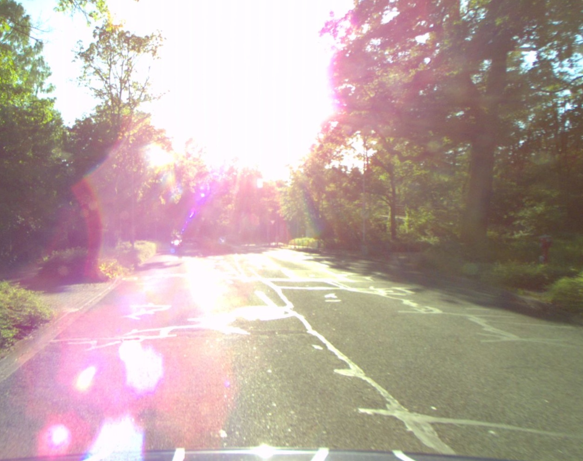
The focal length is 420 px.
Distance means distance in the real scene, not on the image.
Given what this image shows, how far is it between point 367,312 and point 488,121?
13.8 meters

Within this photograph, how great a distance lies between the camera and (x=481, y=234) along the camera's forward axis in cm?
2556

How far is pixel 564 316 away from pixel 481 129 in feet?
42.0

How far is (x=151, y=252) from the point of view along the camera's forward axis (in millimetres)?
29671

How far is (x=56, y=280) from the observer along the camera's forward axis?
1331cm

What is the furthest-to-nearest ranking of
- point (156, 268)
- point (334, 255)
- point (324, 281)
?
point (334, 255)
point (156, 268)
point (324, 281)

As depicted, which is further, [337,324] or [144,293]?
[144,293]

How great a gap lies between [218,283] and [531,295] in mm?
9168

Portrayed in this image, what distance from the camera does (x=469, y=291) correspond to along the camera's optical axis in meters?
15.2

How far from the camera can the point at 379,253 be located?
30.9m

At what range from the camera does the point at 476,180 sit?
25735 mm

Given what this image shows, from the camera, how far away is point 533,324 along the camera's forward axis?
10.4m

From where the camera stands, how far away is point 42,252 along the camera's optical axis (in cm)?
2062

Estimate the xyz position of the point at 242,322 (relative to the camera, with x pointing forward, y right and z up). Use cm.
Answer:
(881, -111, -192)

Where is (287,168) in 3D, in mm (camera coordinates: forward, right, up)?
(51490, -1166, 7214)

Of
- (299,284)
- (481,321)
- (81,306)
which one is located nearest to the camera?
(81,306)

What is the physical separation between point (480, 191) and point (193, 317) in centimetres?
2021

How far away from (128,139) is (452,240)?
2370cm

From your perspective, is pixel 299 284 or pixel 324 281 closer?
pixel 299 284

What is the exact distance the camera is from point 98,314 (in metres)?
8.47

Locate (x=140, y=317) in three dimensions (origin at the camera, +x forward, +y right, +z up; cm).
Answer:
(828, -314, -181)

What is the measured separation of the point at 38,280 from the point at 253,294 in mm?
7676

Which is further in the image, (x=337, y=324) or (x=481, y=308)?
(x=481, y=308)
